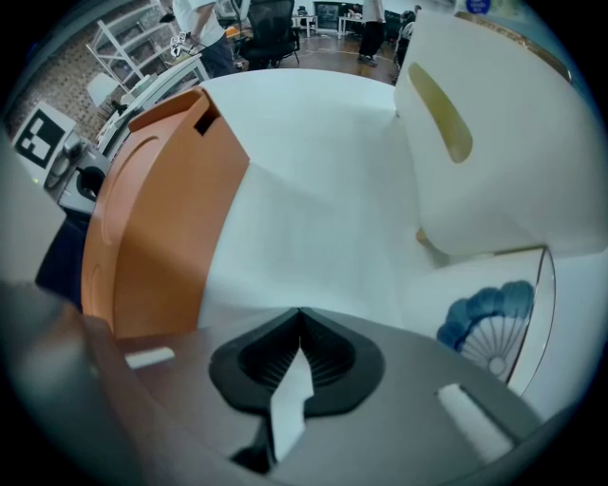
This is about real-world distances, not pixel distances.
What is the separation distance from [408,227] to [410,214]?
0.014 metres

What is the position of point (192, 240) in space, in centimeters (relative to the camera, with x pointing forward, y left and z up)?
(9.5, 8.6, 0.0)

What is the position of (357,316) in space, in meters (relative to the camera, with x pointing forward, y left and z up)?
(0.105, -0.044, -0.062)

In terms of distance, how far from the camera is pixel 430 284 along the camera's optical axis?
0.102 meters

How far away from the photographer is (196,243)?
99mm

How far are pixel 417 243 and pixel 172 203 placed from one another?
190mm

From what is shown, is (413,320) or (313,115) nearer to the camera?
(413,320)

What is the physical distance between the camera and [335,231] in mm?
117

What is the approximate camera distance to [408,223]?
11.2cm

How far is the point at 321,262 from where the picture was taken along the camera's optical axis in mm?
114

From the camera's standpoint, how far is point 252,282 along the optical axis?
116mm

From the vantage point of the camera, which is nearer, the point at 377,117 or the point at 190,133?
the point at 190,133

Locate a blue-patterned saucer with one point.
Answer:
(495,327)

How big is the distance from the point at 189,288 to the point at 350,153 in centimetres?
19.4

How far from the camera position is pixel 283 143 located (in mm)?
135

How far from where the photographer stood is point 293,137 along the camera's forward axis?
5.34 inches

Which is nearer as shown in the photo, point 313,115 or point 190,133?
point 190,133

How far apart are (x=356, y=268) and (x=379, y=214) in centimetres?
5.1
